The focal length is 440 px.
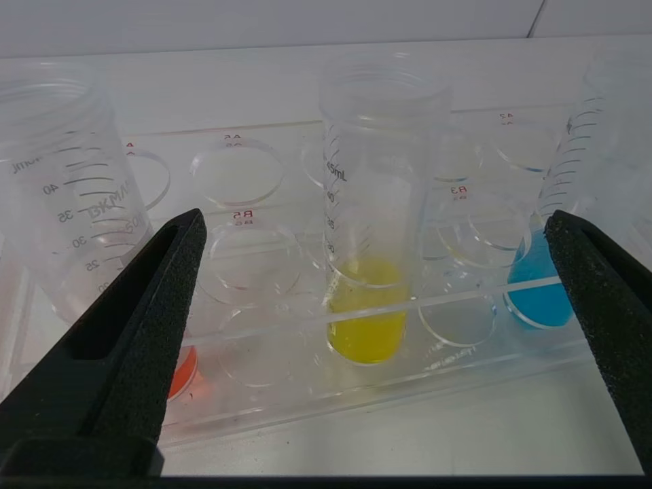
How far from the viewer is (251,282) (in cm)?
20.8

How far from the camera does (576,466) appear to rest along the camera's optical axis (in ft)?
0.557

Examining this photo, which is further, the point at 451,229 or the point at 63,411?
the point at 451,229

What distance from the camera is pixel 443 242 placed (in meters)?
0.227

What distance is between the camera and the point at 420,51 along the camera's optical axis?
13.04 inches

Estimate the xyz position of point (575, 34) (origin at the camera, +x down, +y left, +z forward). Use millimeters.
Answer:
(-177, -211, 358)

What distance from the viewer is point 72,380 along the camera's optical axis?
6.9 cm

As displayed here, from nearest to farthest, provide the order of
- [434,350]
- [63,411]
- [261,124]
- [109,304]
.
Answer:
[63,411], [109,304], [434,350], [261,124]

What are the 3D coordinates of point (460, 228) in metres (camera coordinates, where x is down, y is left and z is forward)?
(-0.009, -0.073, 0.234)

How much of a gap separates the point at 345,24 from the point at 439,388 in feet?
0.857

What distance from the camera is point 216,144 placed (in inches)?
10.31

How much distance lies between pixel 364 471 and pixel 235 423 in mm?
53

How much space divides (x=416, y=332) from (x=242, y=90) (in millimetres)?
196

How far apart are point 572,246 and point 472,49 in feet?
0.938

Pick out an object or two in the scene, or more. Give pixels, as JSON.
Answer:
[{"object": "clear rack", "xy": [264, 401]}, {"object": "red tube", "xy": [39, 176]}]

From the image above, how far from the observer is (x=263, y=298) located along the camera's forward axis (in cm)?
20.2

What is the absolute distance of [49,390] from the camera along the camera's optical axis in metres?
0.068

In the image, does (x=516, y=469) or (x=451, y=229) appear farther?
(x=451, y=229)
